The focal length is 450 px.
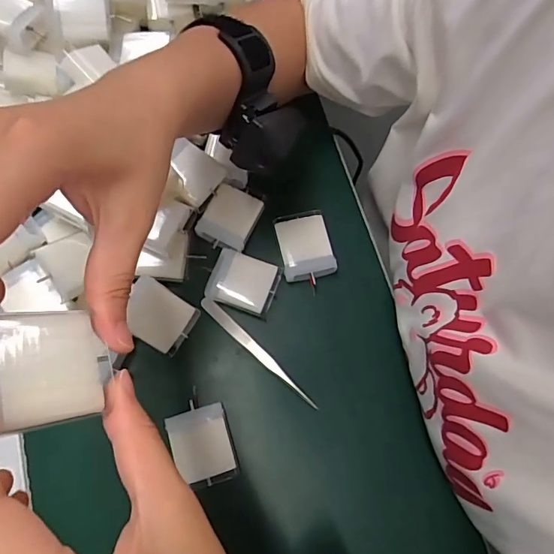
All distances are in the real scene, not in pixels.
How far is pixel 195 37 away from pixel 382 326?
24.1 centimetres

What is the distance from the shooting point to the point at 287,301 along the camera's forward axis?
1.189 ft

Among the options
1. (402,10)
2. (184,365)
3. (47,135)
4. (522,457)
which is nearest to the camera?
(47,135)

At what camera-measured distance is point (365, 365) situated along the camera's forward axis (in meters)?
0.350

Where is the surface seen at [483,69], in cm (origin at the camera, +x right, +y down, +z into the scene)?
(10.8, -10.9, 23.6)

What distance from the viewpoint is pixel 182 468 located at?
305mm

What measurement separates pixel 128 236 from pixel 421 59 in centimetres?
20.0

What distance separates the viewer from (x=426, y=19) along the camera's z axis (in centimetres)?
25.1

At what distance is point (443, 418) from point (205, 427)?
6.30 inches

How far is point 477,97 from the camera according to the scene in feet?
0.813

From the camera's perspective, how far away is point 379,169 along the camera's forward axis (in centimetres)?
36.7

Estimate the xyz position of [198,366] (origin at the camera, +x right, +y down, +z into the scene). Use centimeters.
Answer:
(-6.0, 6.8, 34.3)

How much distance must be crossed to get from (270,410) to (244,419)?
2.1 centimetres

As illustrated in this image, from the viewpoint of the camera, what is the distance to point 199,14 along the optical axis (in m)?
0.398

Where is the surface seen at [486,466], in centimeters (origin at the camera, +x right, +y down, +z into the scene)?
(11.9, 10.7, 25.4)

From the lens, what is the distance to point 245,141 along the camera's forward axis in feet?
0.930

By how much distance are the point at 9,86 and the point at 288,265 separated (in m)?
0.250

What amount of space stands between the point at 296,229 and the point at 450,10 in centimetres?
17.9

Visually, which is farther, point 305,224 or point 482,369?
point 305,224

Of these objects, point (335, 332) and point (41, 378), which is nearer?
point (41, 378)

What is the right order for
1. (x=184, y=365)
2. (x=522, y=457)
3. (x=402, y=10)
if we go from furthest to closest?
(x=184, y=365), (x=402, y=10), (x=522, y=457)

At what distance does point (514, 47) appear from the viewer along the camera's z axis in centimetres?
21.9

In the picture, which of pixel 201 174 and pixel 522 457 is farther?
pixel 201 174
